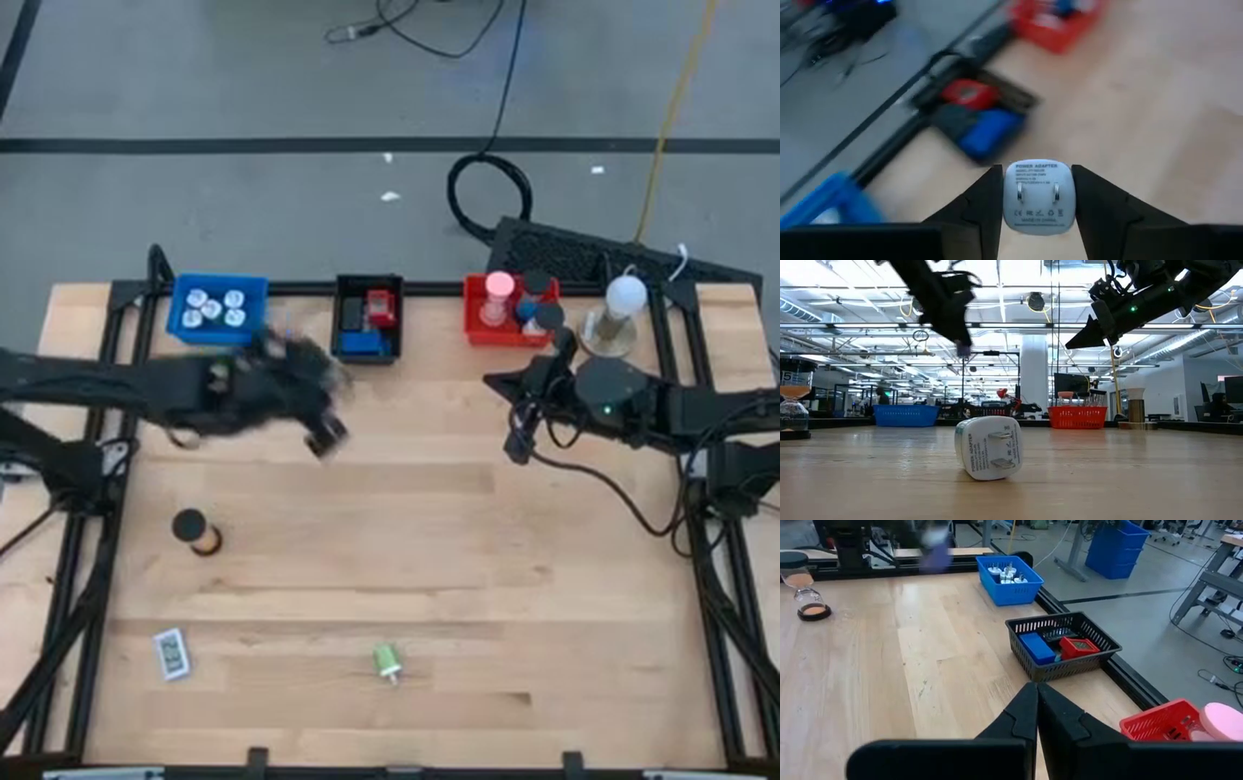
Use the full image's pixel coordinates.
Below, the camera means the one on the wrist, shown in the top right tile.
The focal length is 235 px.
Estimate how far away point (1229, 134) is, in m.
0.27
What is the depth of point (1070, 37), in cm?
37.1
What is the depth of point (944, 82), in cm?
34.7
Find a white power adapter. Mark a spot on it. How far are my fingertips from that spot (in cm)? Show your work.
Where the fingertips would meet: pixel (1034, 174), depth: about 11.0 cm
White power adapter: pixel (1038, 196), depth: about 8.9 cm
Forward = object depth - fingertip depth = 8.9 - 11.0 = -2.1 cm
Right of the fingertips: about -0.1 cm
Down from the fingertips: about 0.5 cm
Distance = sqrt(forward^2 + right^2 + down^2) = sqrt((-2.1)^2 + (-0.1)^2 + 0.5^2) = 2.2 cm
